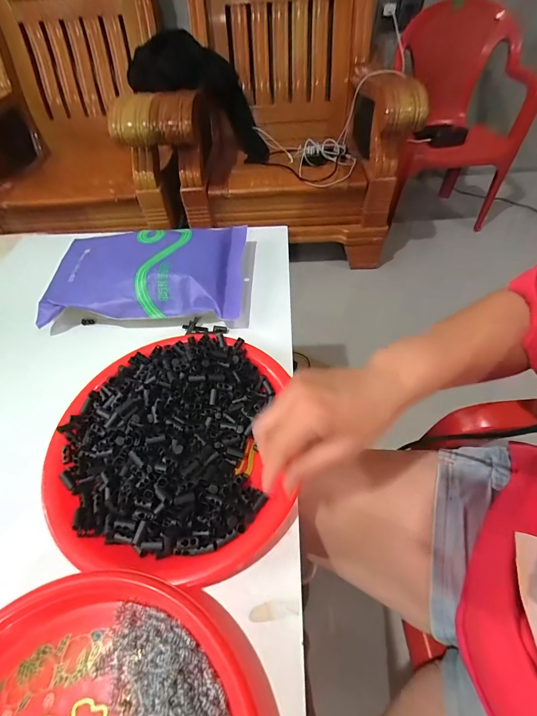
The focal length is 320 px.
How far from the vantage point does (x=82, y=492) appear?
0.305 m

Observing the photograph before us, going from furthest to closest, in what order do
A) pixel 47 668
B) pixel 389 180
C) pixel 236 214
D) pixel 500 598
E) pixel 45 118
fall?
pixel 45 118
pixel 236 214
pixel 389 180
pixel 500 598
pixel 47 668

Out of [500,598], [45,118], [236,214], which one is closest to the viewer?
[500,598]

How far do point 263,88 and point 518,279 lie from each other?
144.6 centimetres

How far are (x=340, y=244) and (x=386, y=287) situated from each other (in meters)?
0.421

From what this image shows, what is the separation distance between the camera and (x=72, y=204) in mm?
1078

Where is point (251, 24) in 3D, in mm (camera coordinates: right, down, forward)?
(-60, -1153, 1099)

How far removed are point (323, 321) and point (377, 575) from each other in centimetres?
145.0

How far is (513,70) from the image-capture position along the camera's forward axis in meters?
1.282

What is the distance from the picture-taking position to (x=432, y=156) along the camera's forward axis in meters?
1.233

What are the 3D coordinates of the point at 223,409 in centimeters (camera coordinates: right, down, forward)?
(-4.9, 5.7, 35.0)

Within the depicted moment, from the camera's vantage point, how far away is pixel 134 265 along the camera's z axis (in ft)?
1.502

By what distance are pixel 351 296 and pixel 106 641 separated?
5.010 ft

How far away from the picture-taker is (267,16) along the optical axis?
1.080 metres

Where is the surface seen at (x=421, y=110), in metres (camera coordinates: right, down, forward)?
(0.435, -0.704, 0.904)

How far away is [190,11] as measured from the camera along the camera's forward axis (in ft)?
3.485

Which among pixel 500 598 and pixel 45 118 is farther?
pixel 45 118

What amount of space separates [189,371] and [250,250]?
287mm

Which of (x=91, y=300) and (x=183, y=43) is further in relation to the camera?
(x=183, y=43)

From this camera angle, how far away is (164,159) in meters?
1.089

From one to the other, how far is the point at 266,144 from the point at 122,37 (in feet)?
1.962

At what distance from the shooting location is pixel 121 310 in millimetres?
428

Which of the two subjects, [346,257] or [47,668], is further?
[346,257]
